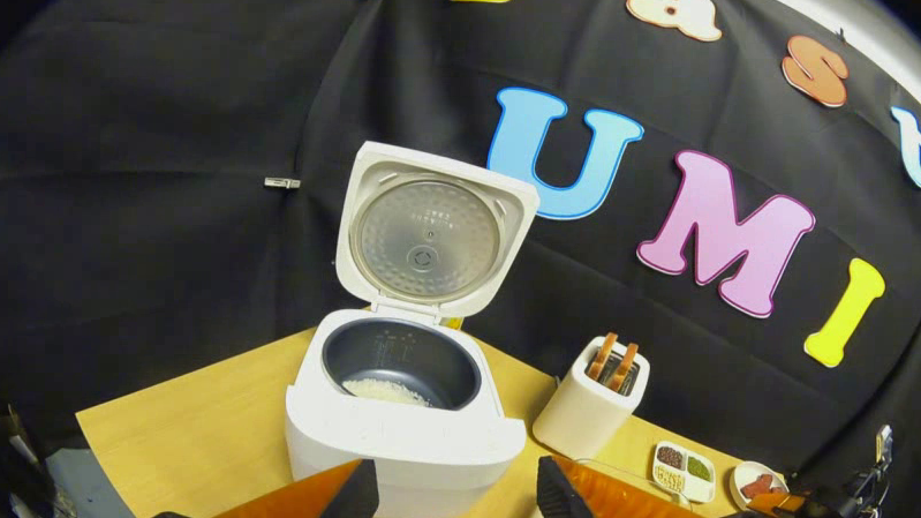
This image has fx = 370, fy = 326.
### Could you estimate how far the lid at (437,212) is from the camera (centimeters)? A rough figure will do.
About 45 cm.

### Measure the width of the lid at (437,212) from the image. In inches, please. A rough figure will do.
About 9 in.

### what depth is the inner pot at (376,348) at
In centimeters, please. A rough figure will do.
About 54 cm.

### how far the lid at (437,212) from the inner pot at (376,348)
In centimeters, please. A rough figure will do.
About 24 cm.

